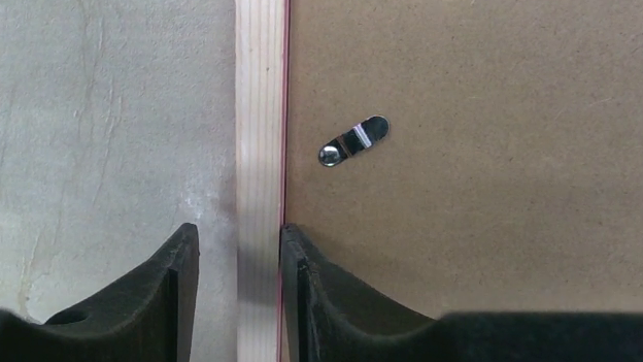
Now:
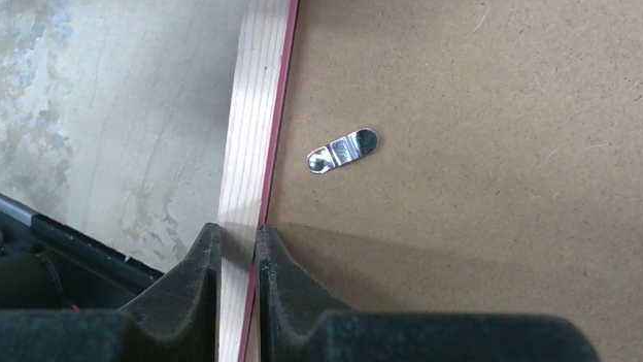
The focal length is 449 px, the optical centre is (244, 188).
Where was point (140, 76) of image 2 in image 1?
out of view
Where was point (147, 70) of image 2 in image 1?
out of view
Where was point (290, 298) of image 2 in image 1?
on the gripper
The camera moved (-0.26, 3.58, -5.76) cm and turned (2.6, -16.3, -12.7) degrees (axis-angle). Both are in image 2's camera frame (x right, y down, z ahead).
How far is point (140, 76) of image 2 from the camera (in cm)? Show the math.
Match in image 1: out of view, so can't triangulate
Depth ≈ 27.5 cm
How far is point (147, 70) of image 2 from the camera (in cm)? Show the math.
Match in image 1: out of view, so can't triangulate
Depth ≈ 27.1 cm
